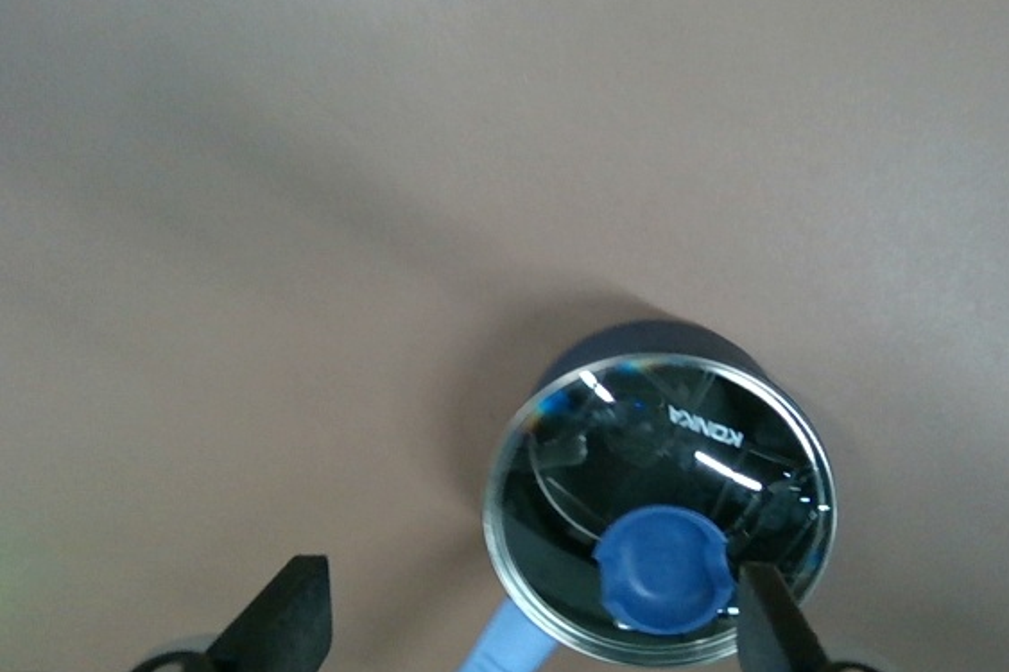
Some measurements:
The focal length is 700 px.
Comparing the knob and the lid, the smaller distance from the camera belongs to the knob.
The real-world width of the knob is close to 54 mm.
